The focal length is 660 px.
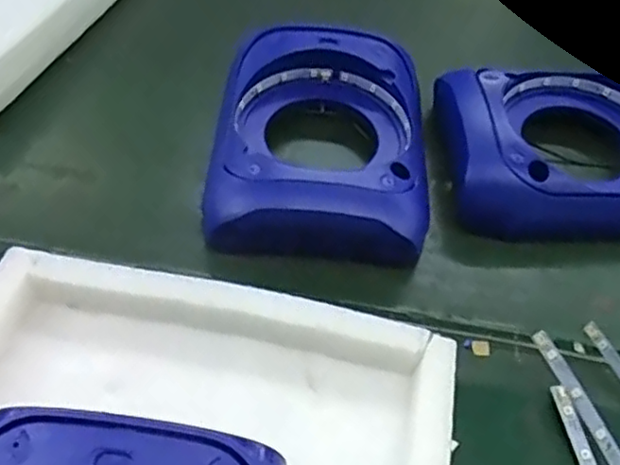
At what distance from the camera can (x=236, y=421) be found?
390mm

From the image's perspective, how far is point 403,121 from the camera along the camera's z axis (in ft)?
1.87

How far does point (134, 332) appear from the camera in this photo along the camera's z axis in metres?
0.42

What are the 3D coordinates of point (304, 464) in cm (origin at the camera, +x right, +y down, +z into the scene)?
(-0.3, 13.4, 38.1)

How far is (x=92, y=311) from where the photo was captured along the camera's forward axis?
0.42 metres

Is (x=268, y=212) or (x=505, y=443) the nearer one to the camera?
(x=505, y=443)

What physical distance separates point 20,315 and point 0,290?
19 millimetres

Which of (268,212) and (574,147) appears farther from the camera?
(574,147)

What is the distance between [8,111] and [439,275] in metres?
0.40

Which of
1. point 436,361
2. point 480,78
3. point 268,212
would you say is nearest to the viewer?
point 436,361

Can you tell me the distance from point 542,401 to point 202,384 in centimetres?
22.1

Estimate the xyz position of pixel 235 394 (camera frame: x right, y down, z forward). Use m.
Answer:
(-0.045, 0.098, 0.399)

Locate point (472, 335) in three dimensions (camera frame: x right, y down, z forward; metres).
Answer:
(0.114, 0.073, 0.466)

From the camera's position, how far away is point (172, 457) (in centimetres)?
31.9

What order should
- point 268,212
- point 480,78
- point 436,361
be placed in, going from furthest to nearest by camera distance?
point 480,78 → point 268,212 → point 436,361

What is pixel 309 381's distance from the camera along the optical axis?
1.349 feet

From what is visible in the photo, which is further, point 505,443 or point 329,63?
point 329,63

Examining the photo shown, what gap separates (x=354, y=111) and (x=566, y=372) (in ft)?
0.96

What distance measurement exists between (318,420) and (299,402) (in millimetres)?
16

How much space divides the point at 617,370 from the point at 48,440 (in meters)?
0.36

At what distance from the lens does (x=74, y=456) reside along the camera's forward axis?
1.037 ft

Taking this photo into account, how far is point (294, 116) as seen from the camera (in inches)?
23.13

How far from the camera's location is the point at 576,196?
1.678 feet
